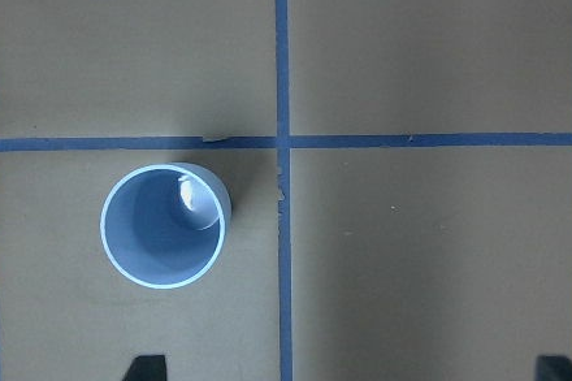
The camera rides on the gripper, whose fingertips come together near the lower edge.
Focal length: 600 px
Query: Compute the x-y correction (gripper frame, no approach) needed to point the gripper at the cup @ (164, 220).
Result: 121 mm left; 30 mm down.
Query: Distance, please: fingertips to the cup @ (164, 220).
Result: 334 mm.
